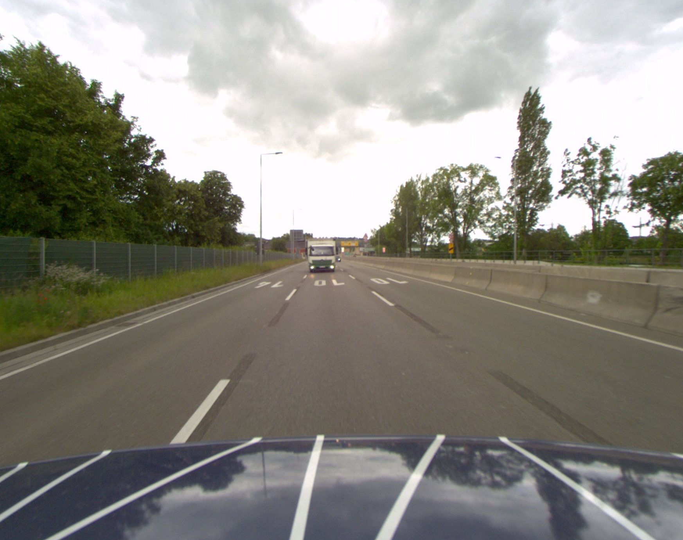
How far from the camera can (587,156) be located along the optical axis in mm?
34520

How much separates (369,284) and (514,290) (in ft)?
26.8

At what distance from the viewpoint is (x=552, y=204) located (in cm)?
4334

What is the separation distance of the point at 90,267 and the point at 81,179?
7836 mm

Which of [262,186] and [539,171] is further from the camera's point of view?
[539,171]

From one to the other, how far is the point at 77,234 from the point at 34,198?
2.52 m

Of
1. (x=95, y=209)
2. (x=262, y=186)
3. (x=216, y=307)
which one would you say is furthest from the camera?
(x=262, y=186)

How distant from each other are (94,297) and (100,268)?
3936 mm

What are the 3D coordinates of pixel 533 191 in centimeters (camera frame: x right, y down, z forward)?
(2142, -887, 4124)

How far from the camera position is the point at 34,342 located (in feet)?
20.7

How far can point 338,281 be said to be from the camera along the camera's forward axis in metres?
21.2

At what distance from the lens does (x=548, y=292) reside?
1032cm

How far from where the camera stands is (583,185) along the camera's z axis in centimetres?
3352

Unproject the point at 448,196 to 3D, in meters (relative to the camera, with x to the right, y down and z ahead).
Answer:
(17.78, -12.53, 61.21)

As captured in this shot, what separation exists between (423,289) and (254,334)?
958cm

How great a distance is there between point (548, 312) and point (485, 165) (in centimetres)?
5420

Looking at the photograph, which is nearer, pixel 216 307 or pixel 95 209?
pixel 216 307

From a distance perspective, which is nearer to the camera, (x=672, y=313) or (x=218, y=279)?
(x=672, y=313)

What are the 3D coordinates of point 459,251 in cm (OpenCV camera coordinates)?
(1987, -319, 6231)

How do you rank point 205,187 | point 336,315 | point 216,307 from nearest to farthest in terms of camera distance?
point 336,315, point 216,307, point 205,187

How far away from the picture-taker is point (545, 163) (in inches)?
1615

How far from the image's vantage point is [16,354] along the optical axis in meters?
5.81

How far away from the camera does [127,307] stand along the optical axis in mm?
10220
